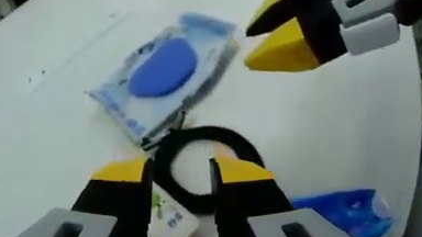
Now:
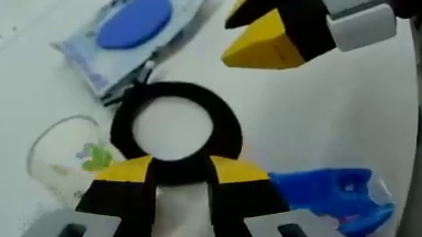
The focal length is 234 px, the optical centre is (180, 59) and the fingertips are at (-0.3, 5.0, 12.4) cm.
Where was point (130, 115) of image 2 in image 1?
[168, 159]
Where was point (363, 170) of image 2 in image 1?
[369, 190]
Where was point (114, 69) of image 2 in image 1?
[149, 116]
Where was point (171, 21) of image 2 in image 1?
[197, 70]
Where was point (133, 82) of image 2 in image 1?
[169, 130]
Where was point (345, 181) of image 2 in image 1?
[352, 200]
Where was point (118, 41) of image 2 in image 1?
[149, 88]
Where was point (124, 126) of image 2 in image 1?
[163, 168]
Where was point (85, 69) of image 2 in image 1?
[121, 116]
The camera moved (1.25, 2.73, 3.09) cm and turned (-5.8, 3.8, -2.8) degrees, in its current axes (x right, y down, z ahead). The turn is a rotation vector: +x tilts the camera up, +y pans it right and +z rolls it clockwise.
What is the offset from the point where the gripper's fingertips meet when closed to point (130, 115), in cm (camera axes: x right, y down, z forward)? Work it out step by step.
Match in image 1: (168, 159)
Lens distortion: small
Without the rotation = (168, 159) rotated by (5.8, -3.8, 2.8) degrees = (149, 132)
Parallax in x = 149 - 130 = 19 px
Pixels from centre = 149 - 180 = -31 px
Depth = (focal length × move right - pixels from centre × move ahead) / parallax = (234 × 1.25 - (-31) × 3.09) / 19 = (292.5 - (-95.79)) / 19 = 388.29 / 19 = 20.4 cm
Right of the camera ≈ -4.4 cm
Down from the camera ≈ 5.1 cm
From the fingertips = (right, down, depth) - fingertips = (-4.4, 5.1, 20.4) - (-0.3, 5.0, 12.4) = (-4.1, 0.1, 8.0) cm
Would closing now pinch that exact spot? no
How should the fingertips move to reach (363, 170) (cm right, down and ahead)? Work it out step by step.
Match in image 1: (369, 190)
Lens distortion: too large to triangulate
Estimated depth ≈ 13.1 cm
Right of the camera ≈ 15.1 cm
Down from the camera ≈ 9.1 cm
From the fingertips = (right, down, depth) - fingertips = (15.1, 9.1, 13.1) - (-0.3, 5.0, 12.4) = (15.4, 4.1, 0.7) cm
Would closing now pinch that exact spot? no
